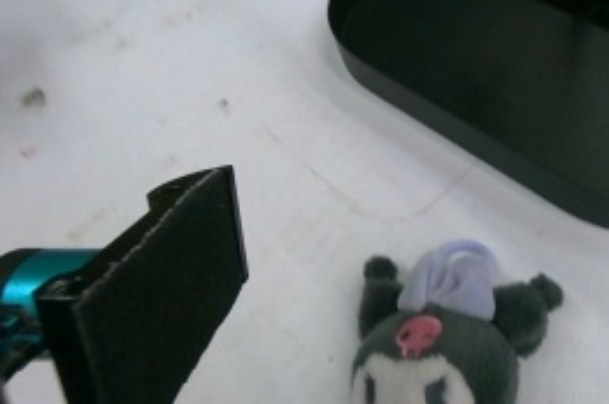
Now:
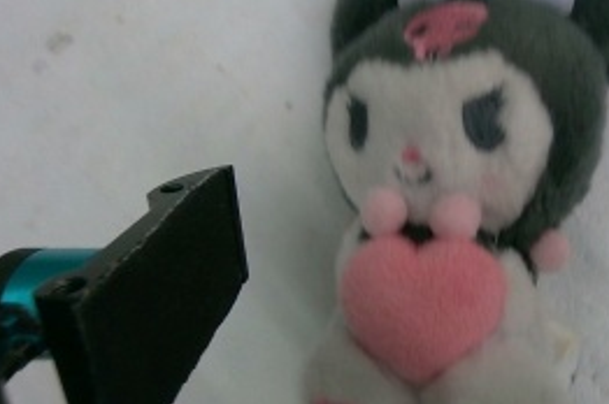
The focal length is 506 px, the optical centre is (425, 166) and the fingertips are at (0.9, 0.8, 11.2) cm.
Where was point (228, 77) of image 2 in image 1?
[292, 338]
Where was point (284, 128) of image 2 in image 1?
[327, 375]
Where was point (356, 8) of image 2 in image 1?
[374, 302]
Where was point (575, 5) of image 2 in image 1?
[495, 314]
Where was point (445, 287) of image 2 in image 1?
out of view
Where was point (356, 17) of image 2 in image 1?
[374, 308]
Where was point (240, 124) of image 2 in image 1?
[299, 372]
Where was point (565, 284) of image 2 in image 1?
out of view
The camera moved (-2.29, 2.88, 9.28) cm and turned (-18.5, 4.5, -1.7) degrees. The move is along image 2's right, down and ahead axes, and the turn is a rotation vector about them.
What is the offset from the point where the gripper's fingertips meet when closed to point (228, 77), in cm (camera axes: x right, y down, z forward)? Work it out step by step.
In image 1: (292, 338)
Lens distortion: small
Without the rotation = (292, 338) rotated by (18.5, -4.5, 1.7) degrees = (254, 166)
Parallax in y = 166 - 77 = 89 px
Pixels from centre = 166 - 166 = 0 px
Depth = (focal length · move down - pixels from centre · move ahead) / parallax = (506 · 2.88 - 0 · 9.28) / 89 = (1457.28 - 0) / 89 = 1457.28 / 89 = 16.4 cm
Right of the camera = (x - centre x) · depth / focal length = (228 - 425) · 16.4 / 506 = -6.4 cm
Down from the camera = (y - centre y) · depth / focal length = (77 - 166) · 16.4 / 506 = -2.9 cm
Offset = (right, down, depth) - fingertips = (-6.4, -2.9, 16.4) - (0.9, 0.8, 11.2) = (-7.3, -3.7, 5.2) cm
If I closed now, would that point be between the fingertips? no
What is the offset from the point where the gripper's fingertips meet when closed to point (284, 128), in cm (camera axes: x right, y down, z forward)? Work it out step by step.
In image 1: (327, 375)
Lens distortion: small
Without the rotation = (327, 375) rotated by (18.5, -4.5, 1.7) degrees = (290, 200)
Parallax in y = 200 - 128 = 72 px
Pixels from centre = 200 - 166 = 34 px
Depth = (focal length · move down - pixels from centre · move ahead) / parallax = (506 · 2.88 - 34 · 9.28) / 72 = (1457.28 - 315.52) / 72 = 1141.76 / 72 = 15.9 cm
Right of the camera = (x - centre x) · depth / focal length = (284 - 425) · 15.9 / 506 = -4.4 cm
Down from the camera = (y - centre y) · depth / focal length = (128 - 166) · 15.9 / 506 = -1.2 cm
Offset = (right, down, depth) - fingertips = (-4.4, -1.2, 15.9) - (0.9, 0.8, 11.2) = (-5.3, -2.0, 4.7) cm
If I closed now, would that point be between the fingertips? no
